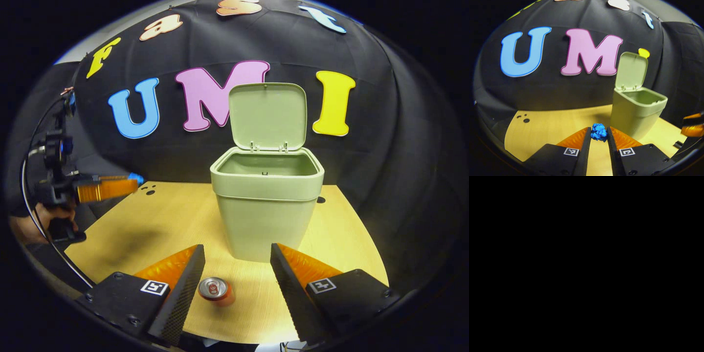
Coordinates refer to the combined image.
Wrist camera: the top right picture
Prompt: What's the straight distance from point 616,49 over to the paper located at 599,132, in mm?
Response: 524 mm.

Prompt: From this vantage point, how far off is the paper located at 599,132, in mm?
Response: 112 mm.

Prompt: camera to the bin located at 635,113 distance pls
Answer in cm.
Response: 22.9 cm.

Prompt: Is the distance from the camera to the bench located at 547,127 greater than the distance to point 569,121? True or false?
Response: False.

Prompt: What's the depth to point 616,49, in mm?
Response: 462 mm.

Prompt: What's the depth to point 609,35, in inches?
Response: 16.2 in.

